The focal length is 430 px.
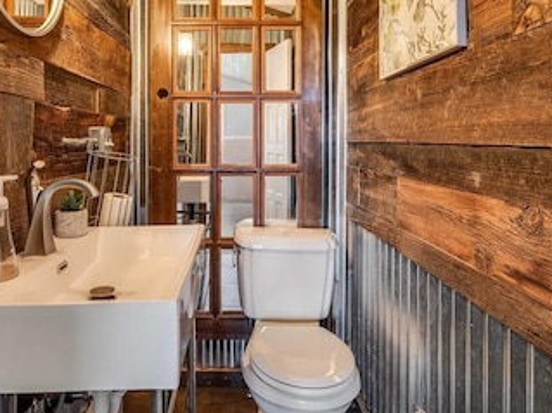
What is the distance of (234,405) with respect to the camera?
87.3 inches

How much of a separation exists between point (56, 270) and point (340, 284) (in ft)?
5.09

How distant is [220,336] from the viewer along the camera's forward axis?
2.32 metres

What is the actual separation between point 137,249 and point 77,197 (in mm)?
279

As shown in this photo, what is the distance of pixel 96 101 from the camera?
1673mm

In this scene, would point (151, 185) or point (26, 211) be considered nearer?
point (26, 211)

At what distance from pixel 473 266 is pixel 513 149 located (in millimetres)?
325

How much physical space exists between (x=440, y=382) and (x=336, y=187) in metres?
1.10

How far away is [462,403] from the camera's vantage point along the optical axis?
128cm

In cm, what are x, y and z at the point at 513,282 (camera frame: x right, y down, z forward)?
(50, 15, 101)

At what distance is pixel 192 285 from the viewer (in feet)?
4.26

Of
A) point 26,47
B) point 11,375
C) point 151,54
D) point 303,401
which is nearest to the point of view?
point 11,375

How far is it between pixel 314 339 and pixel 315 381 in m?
0.27

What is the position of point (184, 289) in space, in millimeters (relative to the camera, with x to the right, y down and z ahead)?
(-223, 186, 1028)

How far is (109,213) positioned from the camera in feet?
5.48

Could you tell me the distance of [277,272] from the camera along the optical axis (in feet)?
6.59

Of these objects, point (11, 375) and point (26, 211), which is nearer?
point (11, 375)

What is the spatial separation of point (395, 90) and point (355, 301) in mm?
1072

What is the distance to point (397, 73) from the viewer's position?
1.52m

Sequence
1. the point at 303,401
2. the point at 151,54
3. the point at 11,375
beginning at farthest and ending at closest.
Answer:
1. the point at 151,54
2. the point at 303,401
3. the point at 11,375

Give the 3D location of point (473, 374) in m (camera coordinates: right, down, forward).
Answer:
(0.49, 0.41, 1.22)

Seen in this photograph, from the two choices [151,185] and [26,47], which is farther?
[151,185]

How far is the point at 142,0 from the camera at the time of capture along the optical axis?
2069 millimetres
